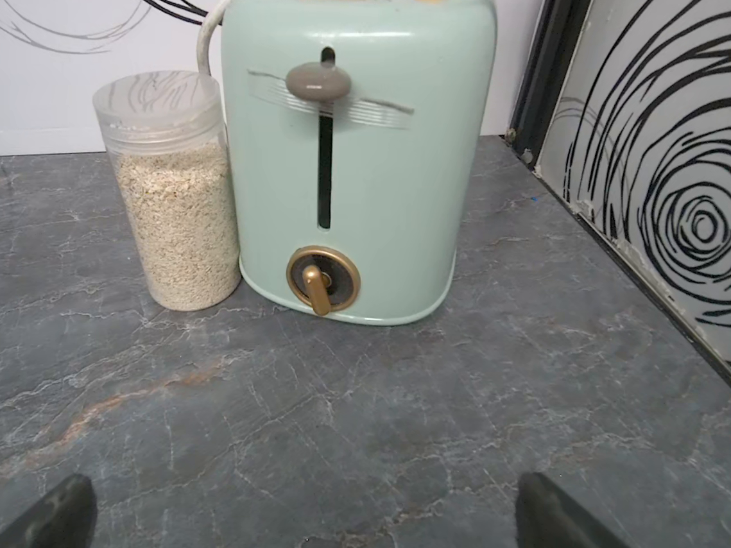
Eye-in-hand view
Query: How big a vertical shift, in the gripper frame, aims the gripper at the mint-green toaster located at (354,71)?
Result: Up 0.069 m
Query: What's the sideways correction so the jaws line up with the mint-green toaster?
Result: Right 0.017 m
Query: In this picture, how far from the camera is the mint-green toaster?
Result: 0.167 m
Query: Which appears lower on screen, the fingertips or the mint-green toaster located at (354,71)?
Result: The fingertips
